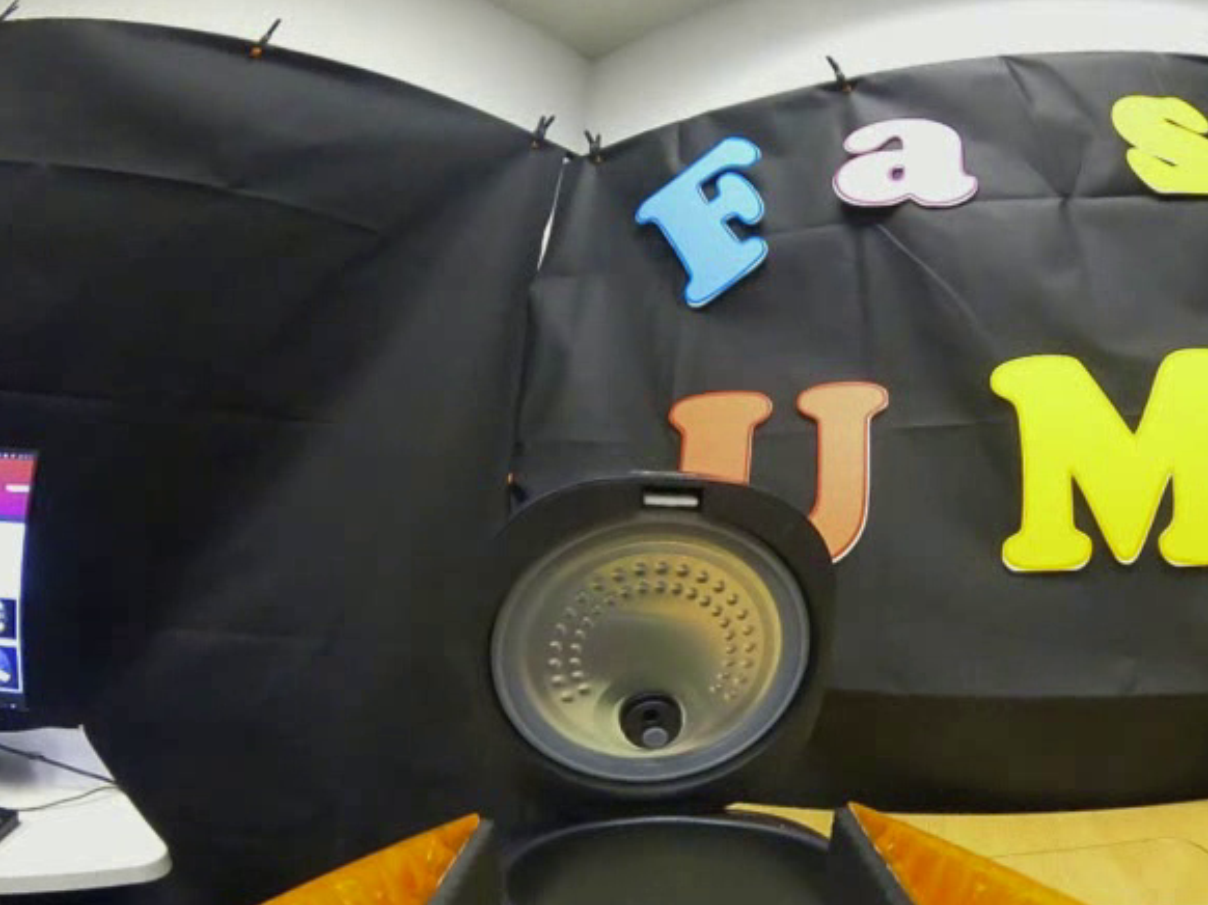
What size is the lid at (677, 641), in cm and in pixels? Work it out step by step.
Actual span ≈ 19.3 cm
Edge pixels: (486, 641), (822, 641)
Apparent span = 822 - 486 = 336 px
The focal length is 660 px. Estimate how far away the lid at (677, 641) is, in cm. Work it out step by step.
Distance = focal length · actual span / apparent span = 660 · 19.3 / 336 = 37.9 cm
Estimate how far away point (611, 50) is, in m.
1.58
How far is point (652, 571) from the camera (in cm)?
35.9
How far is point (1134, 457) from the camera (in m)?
0.60
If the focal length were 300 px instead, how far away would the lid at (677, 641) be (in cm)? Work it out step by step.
Distance = focal length · actual span / apparent span = 300 · 19.3 / 336 = 17.2 cm
